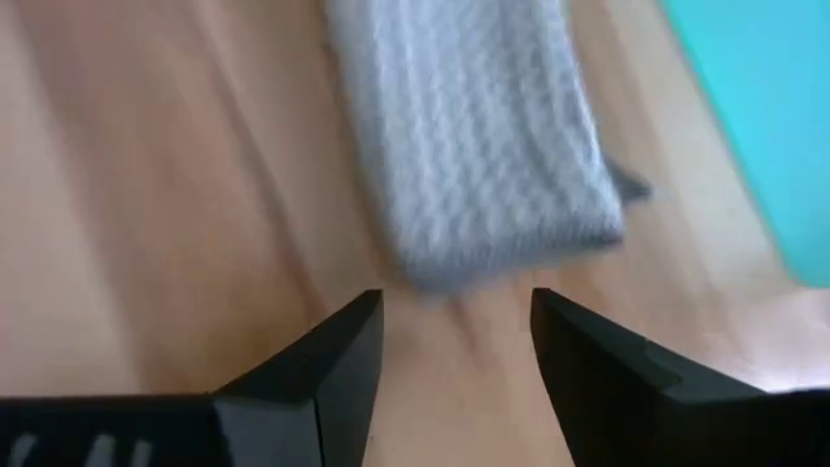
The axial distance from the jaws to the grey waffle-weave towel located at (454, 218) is 1.9cm.
